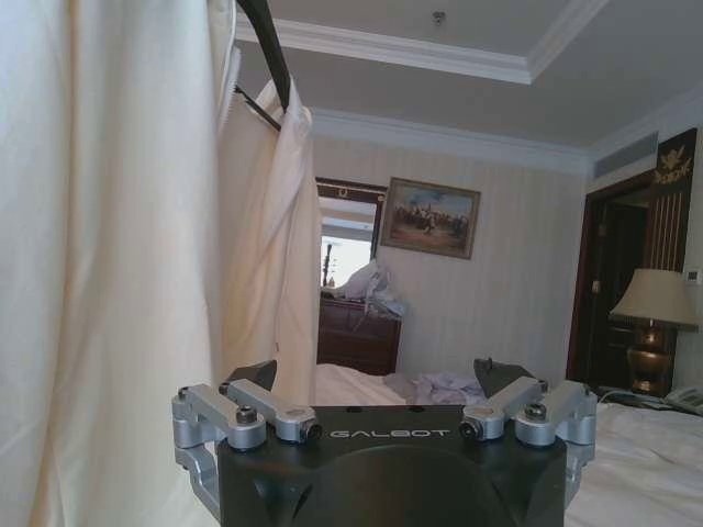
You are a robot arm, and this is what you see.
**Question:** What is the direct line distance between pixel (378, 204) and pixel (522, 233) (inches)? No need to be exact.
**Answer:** About 51in

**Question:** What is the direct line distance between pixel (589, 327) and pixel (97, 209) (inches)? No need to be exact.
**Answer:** About 158in

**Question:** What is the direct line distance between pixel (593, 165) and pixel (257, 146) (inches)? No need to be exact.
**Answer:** About 156in

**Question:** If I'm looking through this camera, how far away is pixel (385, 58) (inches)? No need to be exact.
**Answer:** About 112in

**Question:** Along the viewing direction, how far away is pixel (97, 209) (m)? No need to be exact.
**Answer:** About 0.32m

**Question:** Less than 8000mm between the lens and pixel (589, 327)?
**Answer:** Yes

